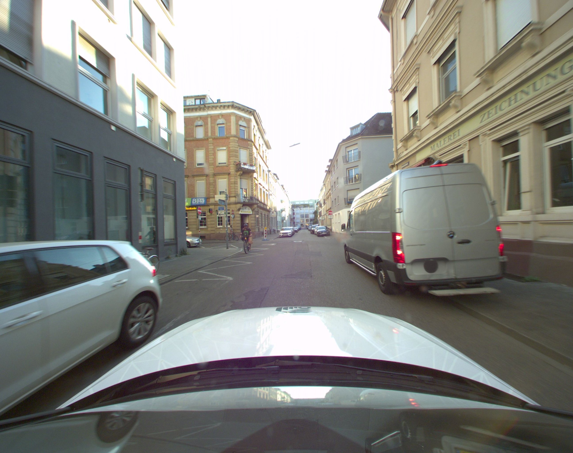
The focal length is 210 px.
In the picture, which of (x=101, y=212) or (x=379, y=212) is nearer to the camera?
(x=379, y=212)

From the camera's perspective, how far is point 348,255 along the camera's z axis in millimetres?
8581

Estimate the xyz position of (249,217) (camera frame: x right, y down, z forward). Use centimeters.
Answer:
(-526, -99, 2779)

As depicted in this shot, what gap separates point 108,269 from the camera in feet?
9.02

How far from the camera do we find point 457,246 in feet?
12.8

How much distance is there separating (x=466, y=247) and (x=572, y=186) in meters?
2.70

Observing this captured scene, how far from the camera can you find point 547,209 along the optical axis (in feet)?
16.3

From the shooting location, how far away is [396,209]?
4069mm

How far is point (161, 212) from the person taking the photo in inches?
389

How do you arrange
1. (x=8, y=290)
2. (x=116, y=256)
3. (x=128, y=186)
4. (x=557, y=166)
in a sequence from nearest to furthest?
(x=8, y=290)
(x=116, y=256)
(x=557, y=166)
(x=128, y=186)

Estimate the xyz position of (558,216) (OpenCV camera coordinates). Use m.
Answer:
(5.69, -0.18, 4.55)

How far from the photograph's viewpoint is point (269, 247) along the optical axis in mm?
15405

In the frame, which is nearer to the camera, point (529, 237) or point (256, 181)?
point (529, 237)

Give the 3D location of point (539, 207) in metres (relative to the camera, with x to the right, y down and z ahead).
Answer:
(5.87, -0.40, 5.05)

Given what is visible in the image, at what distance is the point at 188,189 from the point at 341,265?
24442mm

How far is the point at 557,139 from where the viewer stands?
4734mm

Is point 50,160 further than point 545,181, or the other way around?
point 50,160

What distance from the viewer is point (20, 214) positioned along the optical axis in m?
5.39

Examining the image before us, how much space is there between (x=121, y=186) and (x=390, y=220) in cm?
891

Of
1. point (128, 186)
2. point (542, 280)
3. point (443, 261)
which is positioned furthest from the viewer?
point (128, 186)

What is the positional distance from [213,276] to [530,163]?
8863 mm

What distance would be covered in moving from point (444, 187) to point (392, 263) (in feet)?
5.54

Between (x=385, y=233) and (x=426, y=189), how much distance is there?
111 centimetres
